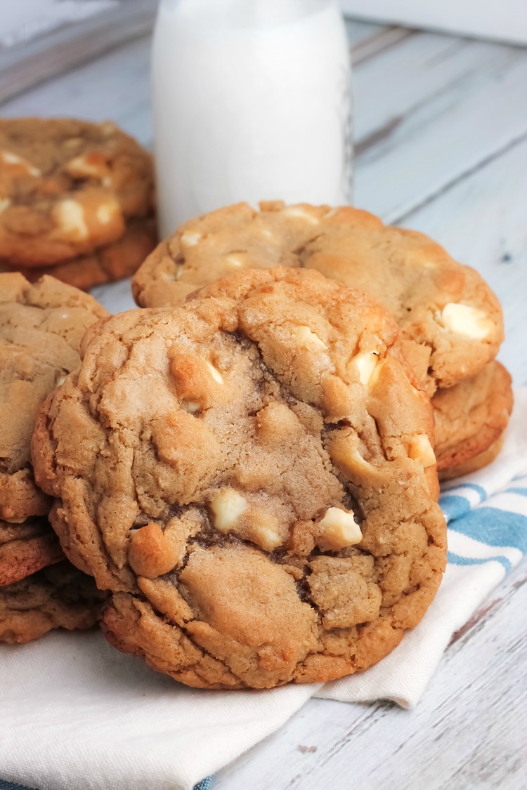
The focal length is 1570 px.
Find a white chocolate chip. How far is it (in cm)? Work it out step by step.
Position in the image: (465, 321)
Edge pixels: (440, 311), (490, 330)
Apparent size = √((490 − 440)² + (330 − 311)²) = 53 px
True size ≈ 1.3 cm
Distance from the camera = focal length × true size ÷ apparent size = 1570 × 1.3 ÷ 53 = 38.5 cm
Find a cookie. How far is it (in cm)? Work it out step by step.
Position in the image: (248, 480)
Edge pixels: (172, 310), (334, 676)
Apparent size = √((334 − 172)² + (676 − 310)²) = 400 px
True size ≈ 8.7 cm
Distance from the camera = focal length × true size ÷ apparent size = 1570 × 8.7 ÷ 400 = 34.1 cm
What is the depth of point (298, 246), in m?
0.404
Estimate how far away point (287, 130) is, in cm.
47.1
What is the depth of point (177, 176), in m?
0.483
